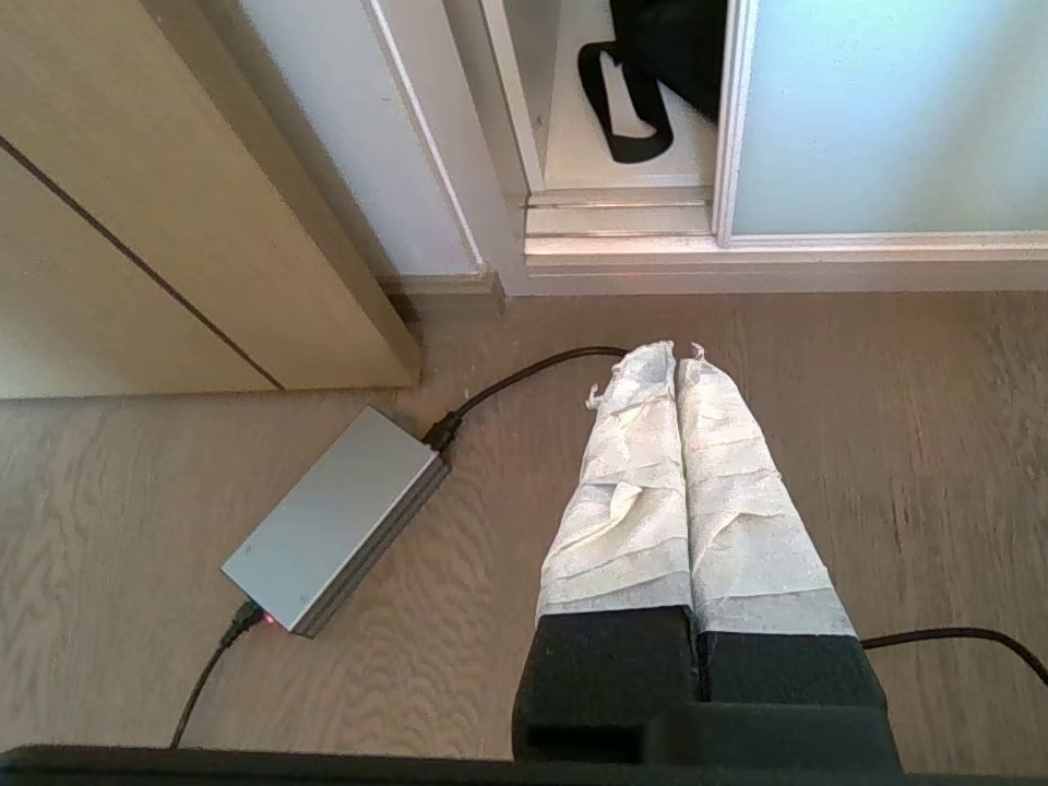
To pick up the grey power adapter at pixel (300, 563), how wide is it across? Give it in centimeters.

I'd say 11.4 centimeters.

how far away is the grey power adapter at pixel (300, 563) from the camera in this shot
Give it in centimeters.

About 70.0 centimeters.

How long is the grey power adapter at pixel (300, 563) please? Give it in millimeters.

Somewhere around 218 millimeters.

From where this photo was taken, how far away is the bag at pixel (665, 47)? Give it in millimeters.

817 millimeters from the camera.

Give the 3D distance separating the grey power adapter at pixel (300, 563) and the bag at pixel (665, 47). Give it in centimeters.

I get 69.2 centimeters.

